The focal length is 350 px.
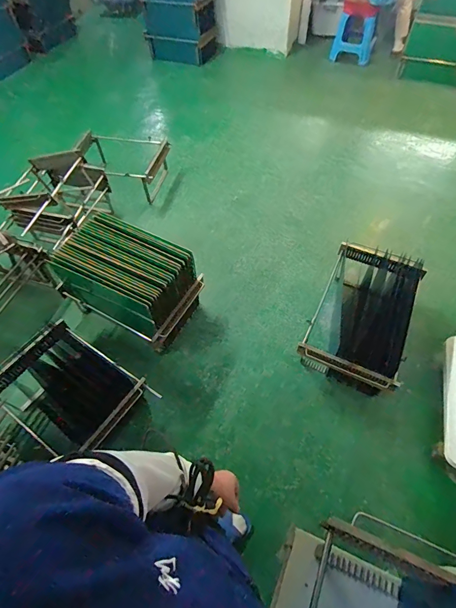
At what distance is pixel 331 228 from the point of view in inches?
93.25

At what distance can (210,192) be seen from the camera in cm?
260.6

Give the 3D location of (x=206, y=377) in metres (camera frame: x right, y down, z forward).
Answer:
(-0.107, 0.364, 1.746)

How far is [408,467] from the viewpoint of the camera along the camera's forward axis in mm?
1533

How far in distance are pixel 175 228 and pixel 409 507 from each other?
78.28 inches

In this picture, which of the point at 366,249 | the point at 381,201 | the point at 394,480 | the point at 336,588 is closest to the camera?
the point at 336,588

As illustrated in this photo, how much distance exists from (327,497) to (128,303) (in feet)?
4.43

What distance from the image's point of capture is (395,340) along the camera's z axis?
60.28 inches

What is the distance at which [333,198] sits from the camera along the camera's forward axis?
2.62 metres

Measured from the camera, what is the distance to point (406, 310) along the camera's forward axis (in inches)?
62.49

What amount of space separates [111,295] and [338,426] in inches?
52.72

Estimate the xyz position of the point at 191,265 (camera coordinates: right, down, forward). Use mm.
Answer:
(-170, -179, 1642)

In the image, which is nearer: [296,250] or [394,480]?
[394,480]

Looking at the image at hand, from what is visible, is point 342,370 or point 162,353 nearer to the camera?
point 342,370

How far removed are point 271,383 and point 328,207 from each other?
1464 millimetres

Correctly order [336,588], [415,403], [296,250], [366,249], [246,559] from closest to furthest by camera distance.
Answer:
[336,588] → [246,559] → [415,403] → [366,249] → [296,250]

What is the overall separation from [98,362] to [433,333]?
1.74m

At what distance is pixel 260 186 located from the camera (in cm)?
267.4

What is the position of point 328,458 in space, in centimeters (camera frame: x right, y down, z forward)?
(43.7, 67.3, 152.2)

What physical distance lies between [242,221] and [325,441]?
4.845 feet

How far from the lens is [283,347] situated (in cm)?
183.7

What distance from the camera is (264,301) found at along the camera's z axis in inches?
80.36

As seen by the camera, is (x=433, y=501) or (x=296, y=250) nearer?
(x=433, y=501)
